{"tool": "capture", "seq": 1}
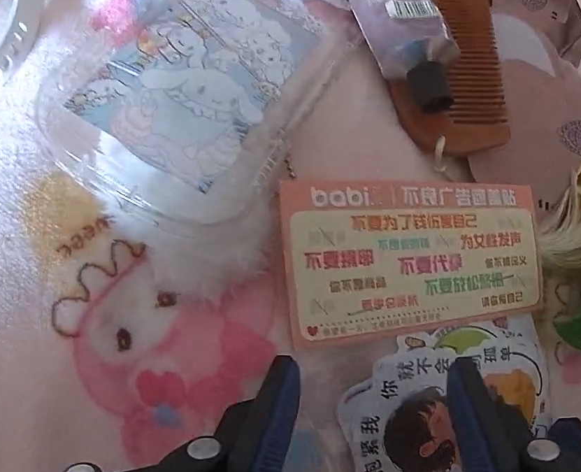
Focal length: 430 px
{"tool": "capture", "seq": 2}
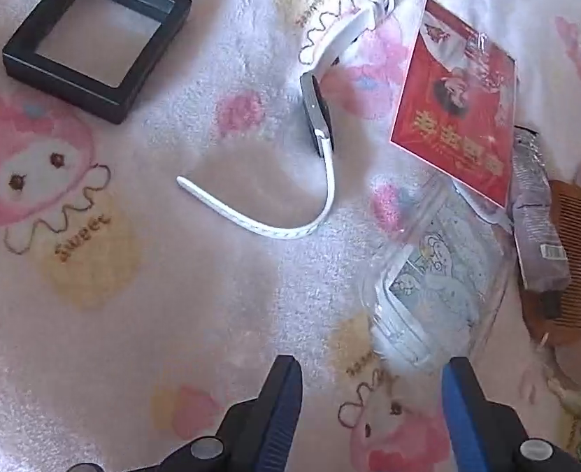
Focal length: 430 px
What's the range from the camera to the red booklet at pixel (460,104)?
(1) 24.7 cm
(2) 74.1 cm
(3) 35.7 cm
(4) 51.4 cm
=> 1
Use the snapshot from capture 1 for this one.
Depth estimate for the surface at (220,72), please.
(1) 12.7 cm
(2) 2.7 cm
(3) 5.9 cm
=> 1
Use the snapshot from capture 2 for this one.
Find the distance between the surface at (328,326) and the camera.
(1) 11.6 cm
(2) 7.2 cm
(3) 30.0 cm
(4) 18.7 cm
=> 4
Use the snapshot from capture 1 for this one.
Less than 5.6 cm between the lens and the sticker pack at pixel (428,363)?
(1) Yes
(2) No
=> 2
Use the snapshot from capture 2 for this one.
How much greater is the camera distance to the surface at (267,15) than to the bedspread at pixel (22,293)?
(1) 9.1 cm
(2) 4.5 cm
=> 1
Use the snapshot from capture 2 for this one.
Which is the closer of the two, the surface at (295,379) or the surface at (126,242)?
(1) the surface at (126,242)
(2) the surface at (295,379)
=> 2
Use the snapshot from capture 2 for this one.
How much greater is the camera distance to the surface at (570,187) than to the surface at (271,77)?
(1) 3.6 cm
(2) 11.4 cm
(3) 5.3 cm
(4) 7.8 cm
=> 3
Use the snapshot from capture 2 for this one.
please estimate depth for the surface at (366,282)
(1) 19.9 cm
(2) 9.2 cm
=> 1
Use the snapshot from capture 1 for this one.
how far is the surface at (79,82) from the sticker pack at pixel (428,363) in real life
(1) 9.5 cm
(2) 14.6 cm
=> 2
